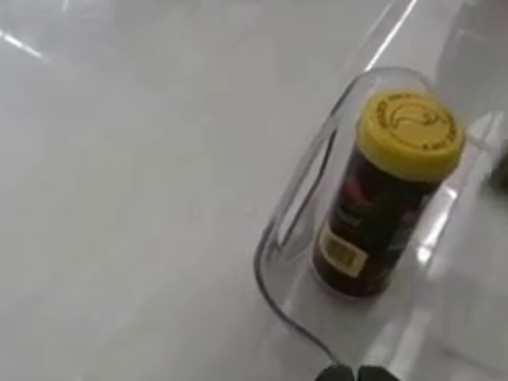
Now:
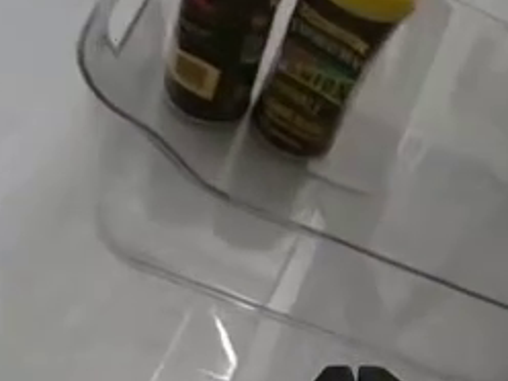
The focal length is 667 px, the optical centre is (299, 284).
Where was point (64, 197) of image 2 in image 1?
[228, 374]
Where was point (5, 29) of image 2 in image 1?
[171, 218]
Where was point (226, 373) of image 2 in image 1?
out of view
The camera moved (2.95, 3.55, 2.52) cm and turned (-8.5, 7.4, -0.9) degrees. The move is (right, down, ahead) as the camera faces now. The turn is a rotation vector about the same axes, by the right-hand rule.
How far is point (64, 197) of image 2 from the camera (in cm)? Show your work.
Same point in image 1: (228, 374)
Lens distortion: small
With the camera's turn undone = (228, 374) rotated by (8.5, -7.4, 0.9) degrees = (139, 273)
Disparity in y = 273 - 197 = 76 px
Pixels from centre = 273 - 284 = -11 px
Depth = (focal length · move down - pixels from centre · move ahead) / disparity = (667 · 3.55 - (-11) · 2.52) / 76 = (2367.85 - (-27.72)) / 76 = 2395.57 / 76 = 31.5 cm
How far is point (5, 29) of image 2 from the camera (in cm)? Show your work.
Same point in image 1: (171, 218)
Lens distortion: small
With the camera's turn undone = (171, 218) rotated by (8.5, -7.4, 0.9) degrees = (76, 109)
Disparity in y = 109 - 29 = 80 px
Pixels from centre = 109 - 284 = -175 px
Depth = (focal length · move down - pixels from centre · move ahead) / disparity = (667 · 3.55 - (-175) · 2.52) / 80 = (2367.85 - (-441)) / 80 = 2808.85 / 80 = 35.1 cm
